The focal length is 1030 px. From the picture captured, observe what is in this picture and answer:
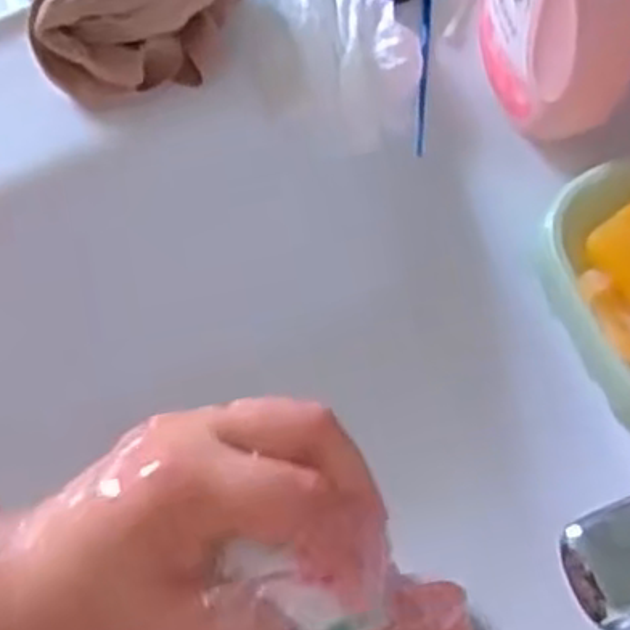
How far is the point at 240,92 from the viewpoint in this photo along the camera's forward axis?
0.539 metres

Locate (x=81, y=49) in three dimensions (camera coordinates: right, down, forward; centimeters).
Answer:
(-11.9, -13.5, 52.2)

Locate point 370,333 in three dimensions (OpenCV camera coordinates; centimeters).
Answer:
(2.9, 1.0, 54.9)

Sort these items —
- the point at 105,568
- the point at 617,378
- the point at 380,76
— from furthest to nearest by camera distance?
the point at 380,76 → the point at 617,378 → the point at 105,568

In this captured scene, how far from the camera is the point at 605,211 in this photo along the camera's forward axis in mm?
484

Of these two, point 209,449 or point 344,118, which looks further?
point 344,118

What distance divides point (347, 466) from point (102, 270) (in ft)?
0.836

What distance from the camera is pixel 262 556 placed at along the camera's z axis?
0.307 meters

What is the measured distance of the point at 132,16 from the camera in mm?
504

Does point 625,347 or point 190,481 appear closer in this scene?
point 190,481

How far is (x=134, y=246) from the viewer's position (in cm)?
54.2

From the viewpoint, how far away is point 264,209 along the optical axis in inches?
21.30

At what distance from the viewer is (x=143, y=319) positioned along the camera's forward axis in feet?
1.798

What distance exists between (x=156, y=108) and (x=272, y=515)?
0.291 meters

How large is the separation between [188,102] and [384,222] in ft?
0.395

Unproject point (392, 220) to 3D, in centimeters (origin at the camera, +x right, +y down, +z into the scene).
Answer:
(4.0, -4.9, 53.8)

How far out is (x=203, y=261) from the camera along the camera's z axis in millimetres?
545

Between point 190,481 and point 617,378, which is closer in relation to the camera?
point 190,481

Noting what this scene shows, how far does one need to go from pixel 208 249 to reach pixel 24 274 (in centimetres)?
9.7

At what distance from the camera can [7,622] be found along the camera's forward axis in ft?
1.019

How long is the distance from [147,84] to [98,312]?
0.401ft

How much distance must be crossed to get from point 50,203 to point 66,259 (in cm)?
3.0

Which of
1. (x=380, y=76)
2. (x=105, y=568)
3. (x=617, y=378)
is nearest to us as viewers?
(x=105, y=568)
